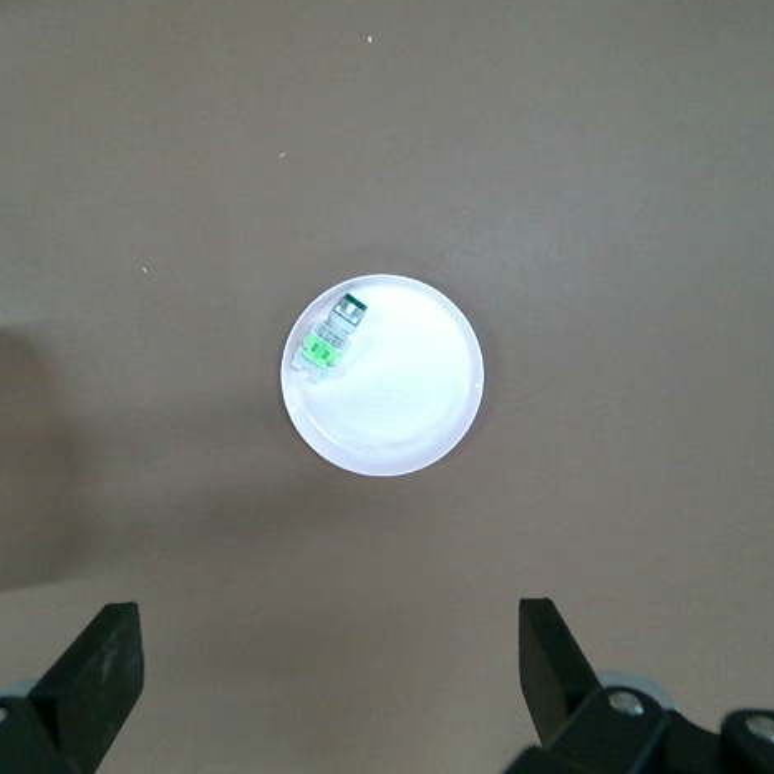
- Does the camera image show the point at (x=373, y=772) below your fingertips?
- Yes.
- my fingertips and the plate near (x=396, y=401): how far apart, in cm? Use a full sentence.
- From the fingertips, the distance to the plate comes to 43.9 centimetres.
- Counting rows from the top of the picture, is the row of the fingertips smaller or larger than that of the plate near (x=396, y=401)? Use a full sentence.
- The row number is larger for the fingertips.
